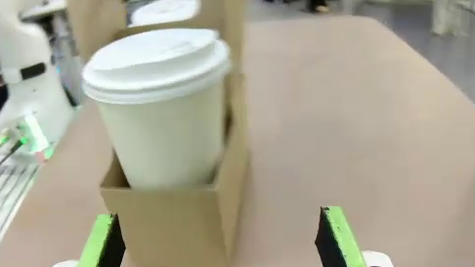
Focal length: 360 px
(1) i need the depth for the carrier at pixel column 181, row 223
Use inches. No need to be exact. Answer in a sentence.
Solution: Seen from the camera, the carrier at pixel column 181, row 223 lies at a depth of 9 inches.
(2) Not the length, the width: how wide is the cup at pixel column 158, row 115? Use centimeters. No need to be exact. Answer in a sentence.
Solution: A grasp on the cup at pixel column 158, row 115 requires a jaw opening of about 7 centimeters.
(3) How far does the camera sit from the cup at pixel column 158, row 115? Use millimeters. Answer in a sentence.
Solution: The z-distance from the camera to the cup at pixel column 158, row 115 is 188 millimeters.
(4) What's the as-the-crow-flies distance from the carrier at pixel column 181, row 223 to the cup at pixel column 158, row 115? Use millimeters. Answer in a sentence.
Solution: The distance separating the carrier at pixel column 181, row 223 and the cup at pixel column 158, row 115 is roughly 86 millimeters.
